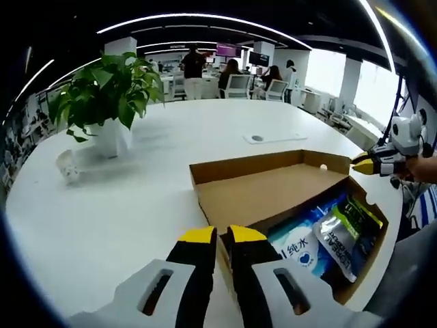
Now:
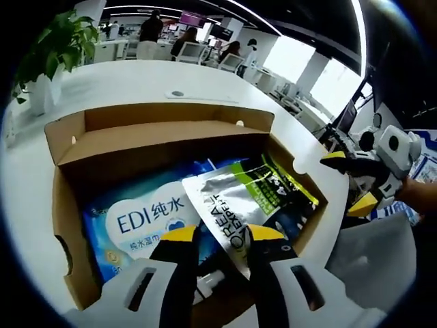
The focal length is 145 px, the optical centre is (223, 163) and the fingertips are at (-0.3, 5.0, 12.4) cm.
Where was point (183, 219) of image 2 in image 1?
[308, 252]
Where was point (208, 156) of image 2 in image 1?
[316, 204]
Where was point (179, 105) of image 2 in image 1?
[271, 156]
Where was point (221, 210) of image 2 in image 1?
[334, 241]
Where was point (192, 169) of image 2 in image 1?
[308, 216]
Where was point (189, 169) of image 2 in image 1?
[305, 216]
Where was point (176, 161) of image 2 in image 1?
[297, 213]
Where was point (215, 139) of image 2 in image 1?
[321, 193]
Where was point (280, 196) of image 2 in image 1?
[360, 224]
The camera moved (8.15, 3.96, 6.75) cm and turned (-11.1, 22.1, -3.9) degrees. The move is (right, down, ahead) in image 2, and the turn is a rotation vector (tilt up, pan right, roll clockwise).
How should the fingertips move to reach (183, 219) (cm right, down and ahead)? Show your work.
In image 1: (308, 252)
Lens distortion: too large to triangulate
Depth: about 13.2 cm
Right of the camera: about -4.0 cm
Down from the camera: about 5.6 cm
Offset = (right, down, depth) - fingertips = (-4.0, 5.6, 13.2) - (-0.3, 5.0, 12.4) = (-3.7, 0.6, 0.8) cm
Is that point where the fingertips would close? maybe
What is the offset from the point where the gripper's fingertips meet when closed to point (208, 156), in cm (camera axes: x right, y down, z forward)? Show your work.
In image 1: (316, 204)
Lens distortion: too large to triangulate
Depth: about 18.1 cm
Right of the camera = (x - centre x) * depth / focal length = (208 - 223) * 18.1 / 145 = -1.9 cm
Down from the camera = (y - centre y) * depth / focal length = (156 - 163) * 18.1 / 145 = -0.9 cm
Offset = (right, down, depth) - fingertips = (-1.9, -0.9, 18.1) - (-0.3, 5.0, 12.4) = (-1.6, -5.9, 5.7) cm
Is that point where the fingertips would close? no
